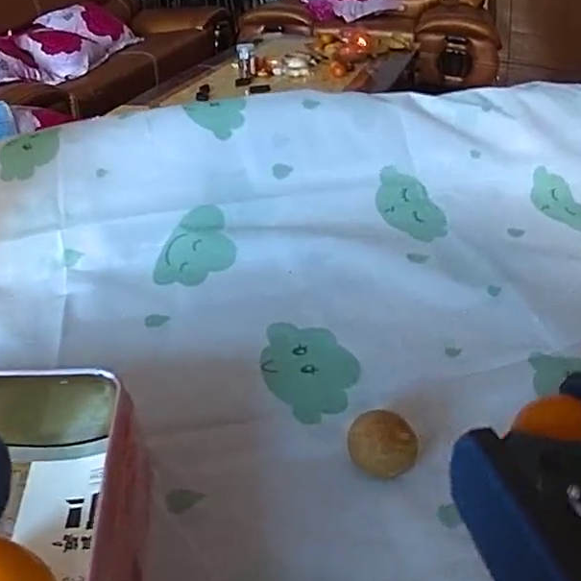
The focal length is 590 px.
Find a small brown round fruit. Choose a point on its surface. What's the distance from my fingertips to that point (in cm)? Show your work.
Where the fingertips would meet: pixel (226, 426), depth ~ 13.1 cm
Small brown round fruit: pixel (379, 442), depth ~ 20.2 cm
Ahead = object depth - fingertip depth = 20.2 - 13.1 = 7.1 cm
Right of the fingertips ~ 5.5 cm
Down from the fingertips ~ 2.6 cm
Straight-line distance = sqrt(ahead**2 + right**2 + down**2) = sqrt(7.1**2 + 5.5**2 + 2.6**2) = 9.3 cm
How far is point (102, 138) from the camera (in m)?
0.389
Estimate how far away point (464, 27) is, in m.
2.929
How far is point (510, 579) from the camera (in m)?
0.078
